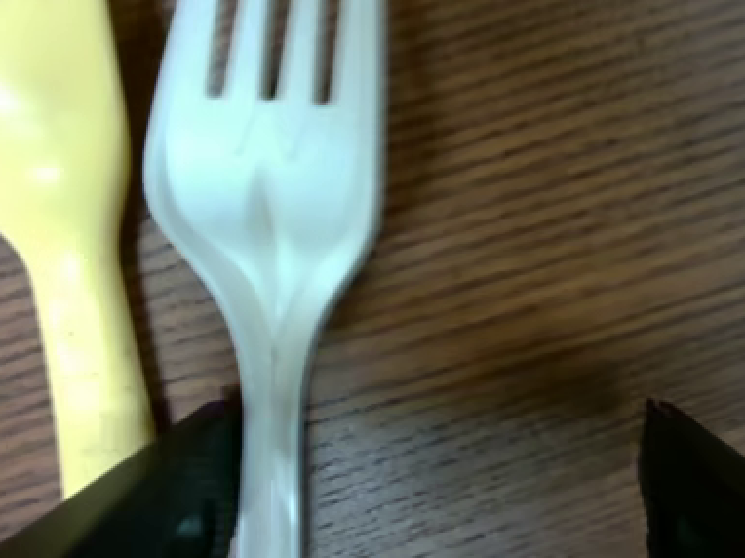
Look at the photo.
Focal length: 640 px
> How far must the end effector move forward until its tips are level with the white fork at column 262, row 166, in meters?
0.007 meters.
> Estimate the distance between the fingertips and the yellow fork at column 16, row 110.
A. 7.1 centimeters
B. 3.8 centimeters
A
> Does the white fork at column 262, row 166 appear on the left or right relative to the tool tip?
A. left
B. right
A
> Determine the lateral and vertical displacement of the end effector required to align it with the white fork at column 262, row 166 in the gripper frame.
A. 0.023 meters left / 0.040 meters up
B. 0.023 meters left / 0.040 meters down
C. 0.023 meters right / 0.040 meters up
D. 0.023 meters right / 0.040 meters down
A
